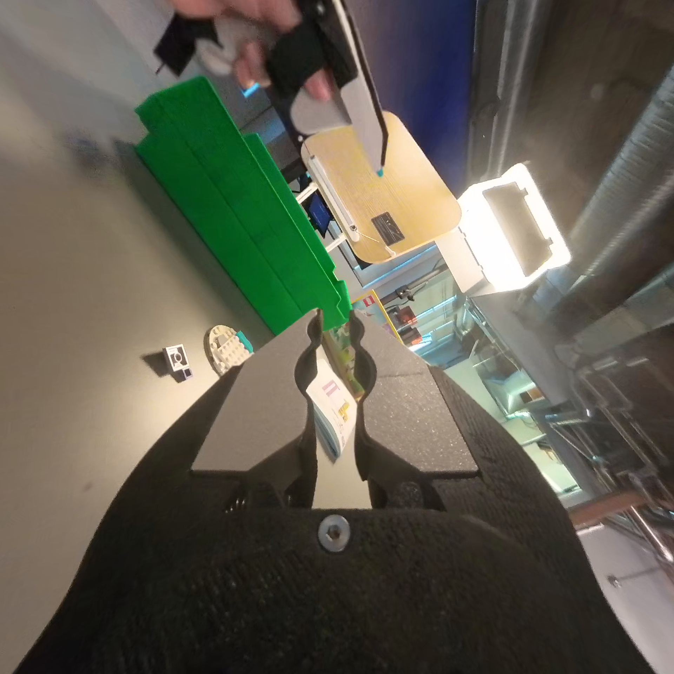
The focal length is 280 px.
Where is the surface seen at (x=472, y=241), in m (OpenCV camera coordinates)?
(0.360, -0.253, 0.751)

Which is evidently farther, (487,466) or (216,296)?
(216,296)

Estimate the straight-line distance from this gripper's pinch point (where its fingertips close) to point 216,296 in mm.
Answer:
183

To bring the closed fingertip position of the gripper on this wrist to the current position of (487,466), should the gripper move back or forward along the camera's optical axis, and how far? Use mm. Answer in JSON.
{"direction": "back", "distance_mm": 88}

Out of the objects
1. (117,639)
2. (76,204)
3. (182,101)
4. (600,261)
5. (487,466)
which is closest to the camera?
(117,639)

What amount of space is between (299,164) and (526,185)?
1378 mm

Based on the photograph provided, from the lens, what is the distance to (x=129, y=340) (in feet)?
0.554

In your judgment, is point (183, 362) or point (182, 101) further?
point (182, 101)

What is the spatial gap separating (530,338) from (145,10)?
530.4 centimetres

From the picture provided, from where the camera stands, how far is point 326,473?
0.310 meters

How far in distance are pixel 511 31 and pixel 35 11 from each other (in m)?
3.173

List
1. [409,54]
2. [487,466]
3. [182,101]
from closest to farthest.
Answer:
[487,466], [182,101], [409,54]

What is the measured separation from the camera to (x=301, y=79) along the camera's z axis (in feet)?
0.635

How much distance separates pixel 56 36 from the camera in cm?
26.2

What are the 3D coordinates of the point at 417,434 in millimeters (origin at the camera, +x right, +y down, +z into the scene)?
(21, 25, 72)

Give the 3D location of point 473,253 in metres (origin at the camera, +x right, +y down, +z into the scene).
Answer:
(0.376, -0.230, 0.782)

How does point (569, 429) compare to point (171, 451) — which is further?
point (569, 429)

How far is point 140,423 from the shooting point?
0.150 metres

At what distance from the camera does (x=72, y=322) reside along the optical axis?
0.144 metres

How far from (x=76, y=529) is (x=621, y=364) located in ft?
14.817

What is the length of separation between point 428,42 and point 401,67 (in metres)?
0.142

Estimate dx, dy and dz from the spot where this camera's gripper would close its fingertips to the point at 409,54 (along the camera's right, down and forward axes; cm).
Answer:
(32.6, -126.1, 112.5)

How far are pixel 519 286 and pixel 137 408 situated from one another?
2.050 feet

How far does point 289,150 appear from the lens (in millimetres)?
2444

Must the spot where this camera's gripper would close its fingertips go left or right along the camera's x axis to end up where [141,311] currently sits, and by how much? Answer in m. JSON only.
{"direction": "left", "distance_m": 0.130}

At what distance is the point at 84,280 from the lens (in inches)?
6.41

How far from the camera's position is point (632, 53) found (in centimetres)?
193.7
